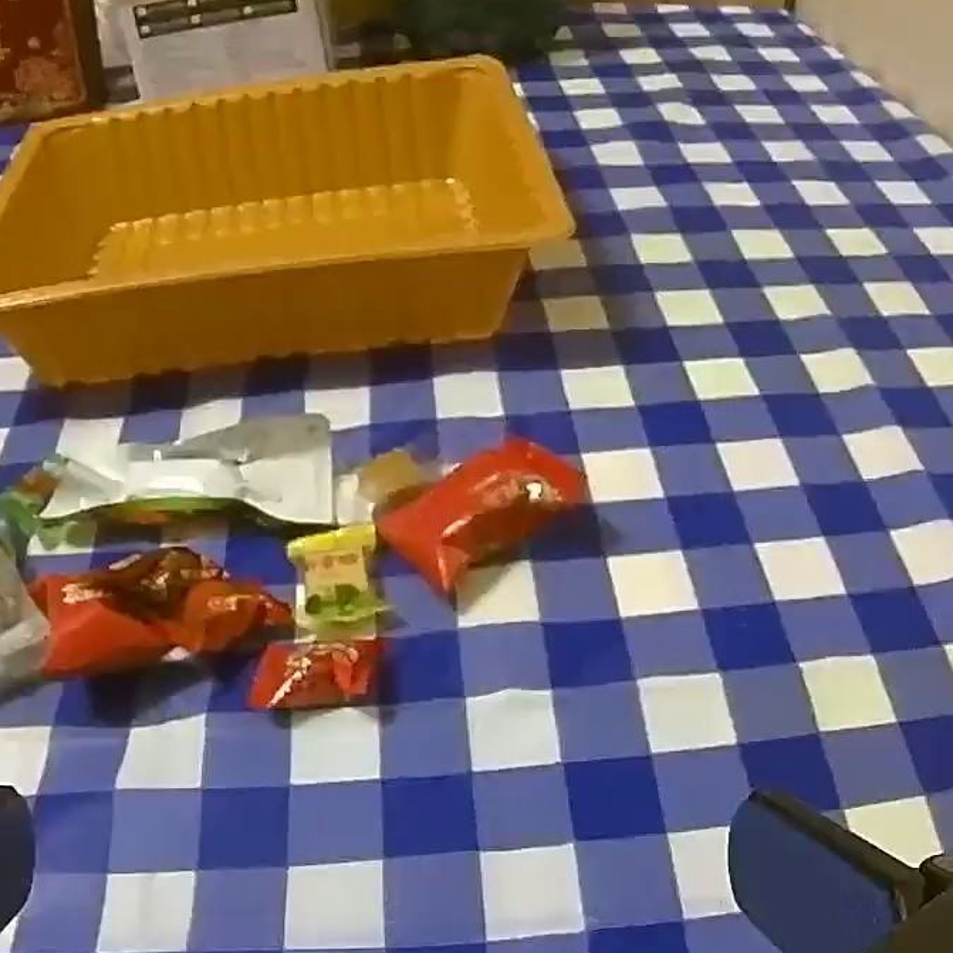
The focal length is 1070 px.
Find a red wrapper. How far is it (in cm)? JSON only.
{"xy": [514, 486], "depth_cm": 36.0}
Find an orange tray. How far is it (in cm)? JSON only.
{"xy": [341, 210], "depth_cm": 57.1}
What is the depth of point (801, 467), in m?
0.396
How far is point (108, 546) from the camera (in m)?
0.406
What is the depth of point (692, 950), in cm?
26.7
